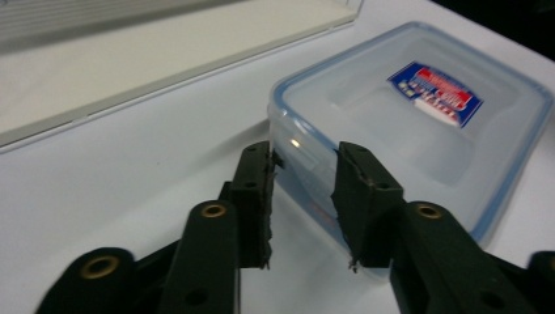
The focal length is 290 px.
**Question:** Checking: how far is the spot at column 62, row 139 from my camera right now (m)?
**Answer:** Close to 0.19 meters.

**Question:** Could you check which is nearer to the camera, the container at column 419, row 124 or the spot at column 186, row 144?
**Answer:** the container at column 419, row 124

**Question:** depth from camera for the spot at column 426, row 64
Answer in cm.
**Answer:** 20 centimeters.

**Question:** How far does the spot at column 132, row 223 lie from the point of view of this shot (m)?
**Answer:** Depth: 0.17 meters.

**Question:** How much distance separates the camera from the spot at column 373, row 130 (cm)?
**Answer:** About 15 centimeters from the camera.

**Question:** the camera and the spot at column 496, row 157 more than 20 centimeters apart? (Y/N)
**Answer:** N

